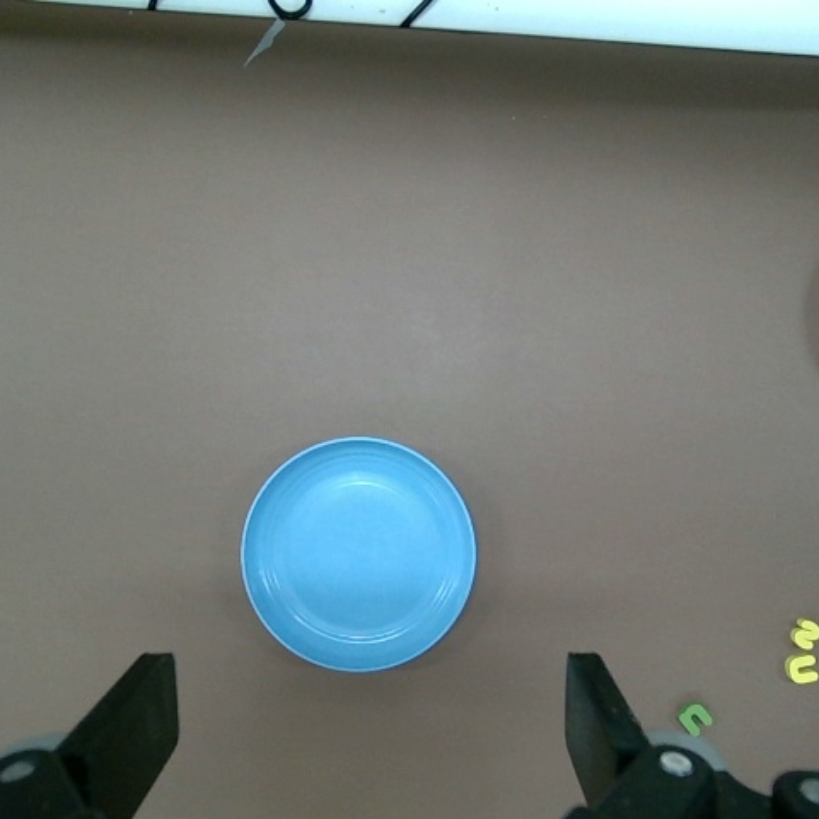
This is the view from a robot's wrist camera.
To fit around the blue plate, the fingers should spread 20cm.
